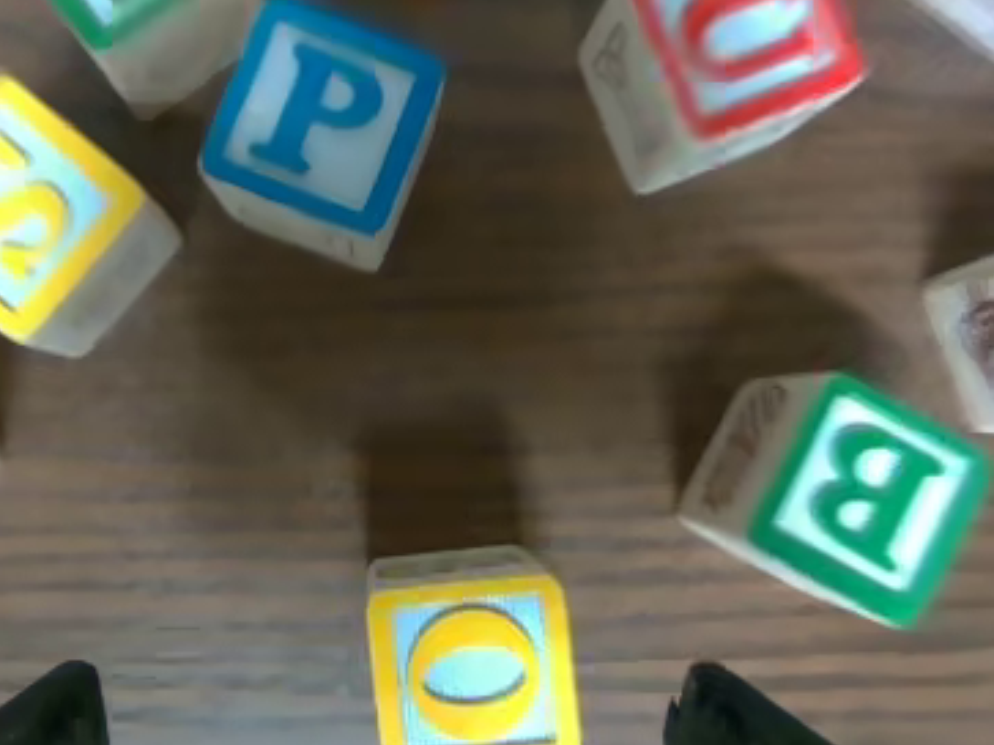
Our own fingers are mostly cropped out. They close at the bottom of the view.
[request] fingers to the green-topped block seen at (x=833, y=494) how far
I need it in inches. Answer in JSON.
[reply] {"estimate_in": 3.1}
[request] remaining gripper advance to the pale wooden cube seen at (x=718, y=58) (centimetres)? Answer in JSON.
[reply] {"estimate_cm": 7.2}
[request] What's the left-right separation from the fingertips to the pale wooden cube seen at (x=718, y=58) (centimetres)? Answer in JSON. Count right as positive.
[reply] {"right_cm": 5.1}
